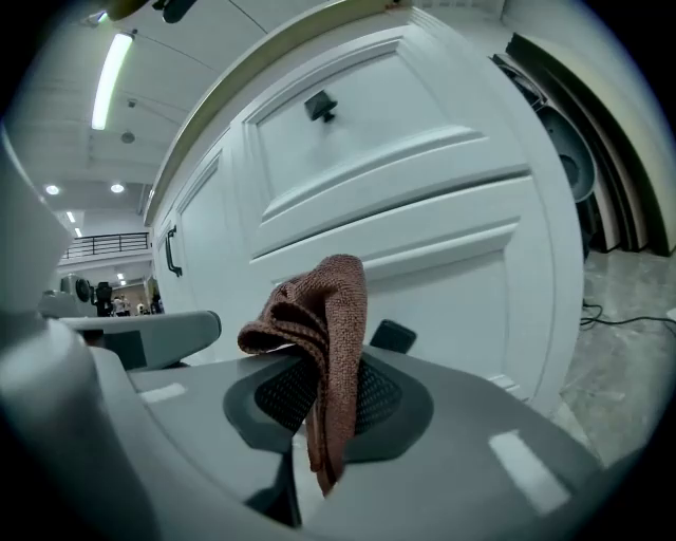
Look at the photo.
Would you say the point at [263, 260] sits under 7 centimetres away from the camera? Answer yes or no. no
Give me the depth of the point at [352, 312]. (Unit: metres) 0.078 metres
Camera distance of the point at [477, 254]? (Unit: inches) 3.8 inches
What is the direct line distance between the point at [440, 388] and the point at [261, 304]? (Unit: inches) 7.4 inches
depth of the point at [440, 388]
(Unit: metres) 0.046 metres
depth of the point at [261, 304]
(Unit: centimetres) 17.8 centimetres
